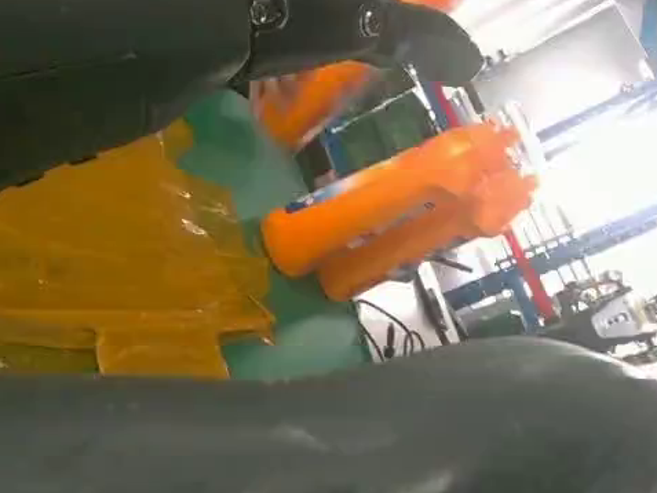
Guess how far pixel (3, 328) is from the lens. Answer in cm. 31.2 cm or so.
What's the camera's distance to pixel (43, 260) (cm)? Its depth is about 35.3 cm.
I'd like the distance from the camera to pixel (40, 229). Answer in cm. It's about 36.1 cm away.
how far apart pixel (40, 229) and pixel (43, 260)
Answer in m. Just about 0.022 m.
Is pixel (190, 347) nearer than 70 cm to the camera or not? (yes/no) Yes.
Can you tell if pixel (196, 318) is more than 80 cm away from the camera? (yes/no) No.
